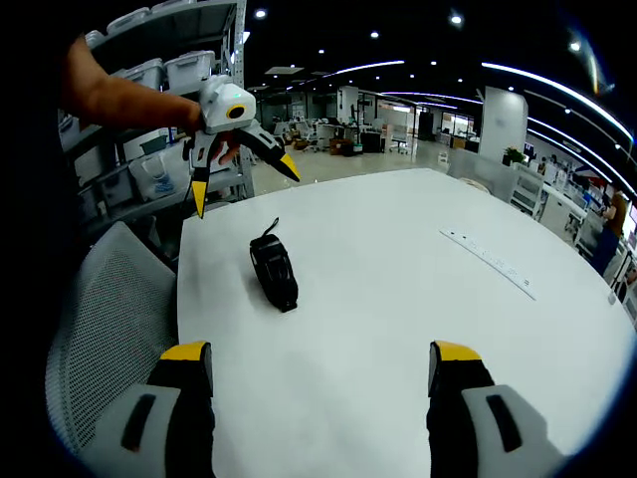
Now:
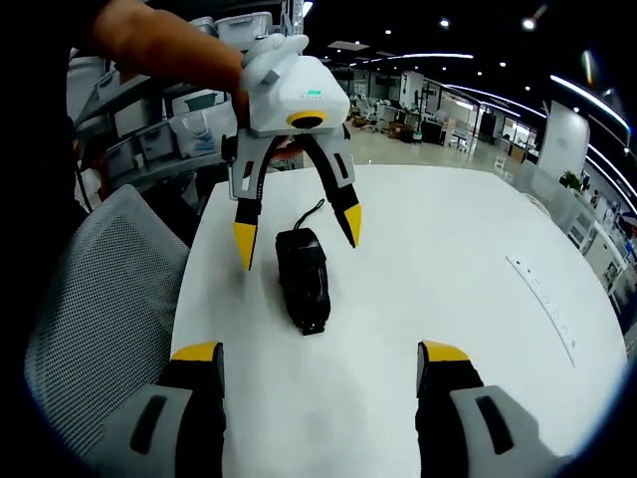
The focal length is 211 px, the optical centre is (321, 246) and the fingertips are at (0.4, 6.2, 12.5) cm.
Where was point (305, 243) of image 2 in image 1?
[270, 242]
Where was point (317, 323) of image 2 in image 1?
[291, 301]
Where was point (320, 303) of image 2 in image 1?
[289, 281]
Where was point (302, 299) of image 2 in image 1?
[276, 282]
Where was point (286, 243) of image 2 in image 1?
[257, 245]
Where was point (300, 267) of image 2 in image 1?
[269, 257]
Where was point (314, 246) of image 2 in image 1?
[277, 243]
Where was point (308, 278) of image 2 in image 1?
[277, 264]
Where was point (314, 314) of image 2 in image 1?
[286, 293]
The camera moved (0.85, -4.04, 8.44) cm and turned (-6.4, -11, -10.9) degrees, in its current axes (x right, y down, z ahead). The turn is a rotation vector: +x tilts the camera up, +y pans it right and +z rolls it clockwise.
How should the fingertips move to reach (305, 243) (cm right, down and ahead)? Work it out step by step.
In image 1: (270, 242)
Lens distortion: small
With the camera's turn undone = (270, 242) rotated by (6.4, 11, 10.9) degrees = (315, 213)
Disparity in y = 213 - 243 = -30 px
Pixels from centre = 213 - 246 = -33 px
Depth = (focal length * move down - pixels from centre * move ahead) / disparity = (211 * (-4.04) - (-33) * 8.44) / (-30) = (-852.44 - (-278.52)) / (-30) = -573.92 / (-30) = 19.1 cm
Right of the camera = (x - centre x) * depth / focal length = (305 - 321) * 19.1 / 211 = -1.4 cm
Down from the camera = (y - centre y) * depth / focal length = (243 - 246) * 19.1 / 211 = -0.3 cm
Offset = (right, down, depth) - fingertips = (-1.4, -0.3, 19.1) - (0.4, 6.2, 12.5) = (-1.8, -6.5, 6.6) cm
Would the fingertips close on that exact spot? no
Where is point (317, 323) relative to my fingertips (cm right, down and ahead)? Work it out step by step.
In image 1: (291, 301)
Lens distortion: small
With the camera's turn undone = (291, 301) rotated by (6.4, 11, 10.9) degrees = (324, 273)
Disparity in y = 273 - 323 = -50 px
Pixels from centre = 273 - 246 = 27 px
Depth = (focal length * move down - pixels from centre * move ahead) / disparity = (211 * (-4.04) - 27 * 8.44) / (-50) = (-852.44 - 227.88) / (-50) = -1080.32 / (-50) = 21.6 cm
Right of the camera ≈ -0.4 cm
Down from the camera ≈ 8.4 cm
Offset = (right, down, depth) - fingertips = (-0.4, 8.4, 21.6) - (0.4, 6.2, 12.5) = (-0.8, 2.2, 9.1) cm
Would the fingertips close on that exact spot? no
